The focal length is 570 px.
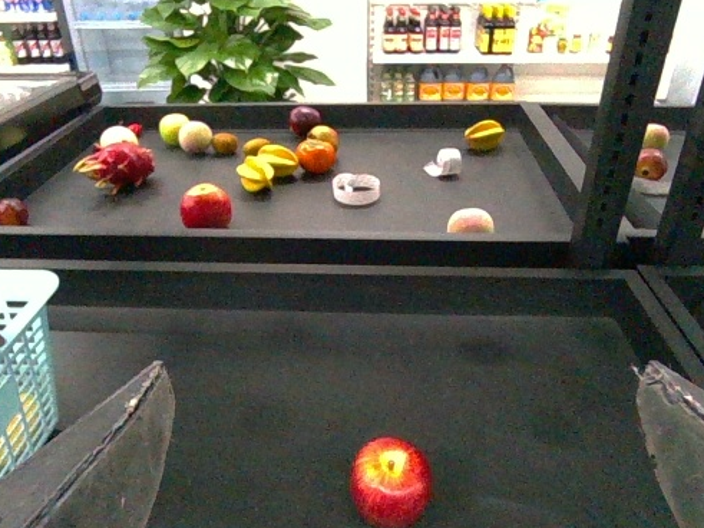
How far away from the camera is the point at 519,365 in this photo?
74.1 cm

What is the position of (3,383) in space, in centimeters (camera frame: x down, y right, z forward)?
(11.3, -33.0, 53.6)

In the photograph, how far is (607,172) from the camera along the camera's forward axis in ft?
2.449

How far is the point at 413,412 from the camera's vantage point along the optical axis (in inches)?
26.64

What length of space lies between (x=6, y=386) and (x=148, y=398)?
0.554m

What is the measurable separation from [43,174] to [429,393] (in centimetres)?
101.8

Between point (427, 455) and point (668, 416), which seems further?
point (427, 455)

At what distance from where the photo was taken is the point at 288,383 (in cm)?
72.1

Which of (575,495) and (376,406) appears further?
(376,406)

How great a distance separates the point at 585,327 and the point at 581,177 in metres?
0.410

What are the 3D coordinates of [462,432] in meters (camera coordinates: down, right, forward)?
(0.190, 0.125, 0.651)

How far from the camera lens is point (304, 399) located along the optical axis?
697mm

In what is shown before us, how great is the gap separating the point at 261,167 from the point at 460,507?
32.50 inches

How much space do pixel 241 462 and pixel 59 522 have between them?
589 mm

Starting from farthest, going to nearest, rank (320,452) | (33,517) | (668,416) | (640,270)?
1. (640,270)
2. (320,452)
3. (668,416)
4. (33,517)

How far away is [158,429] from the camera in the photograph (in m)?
0.093

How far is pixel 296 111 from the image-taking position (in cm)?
144.5

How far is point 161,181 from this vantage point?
4.086ft

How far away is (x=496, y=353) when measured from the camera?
0.759 metres

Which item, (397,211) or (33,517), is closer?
(33,517)

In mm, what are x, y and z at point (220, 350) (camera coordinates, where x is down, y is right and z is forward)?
(117, -178, 774)

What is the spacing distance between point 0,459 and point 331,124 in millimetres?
1137

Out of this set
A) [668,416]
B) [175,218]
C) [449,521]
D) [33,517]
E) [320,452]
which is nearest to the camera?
[33,517]
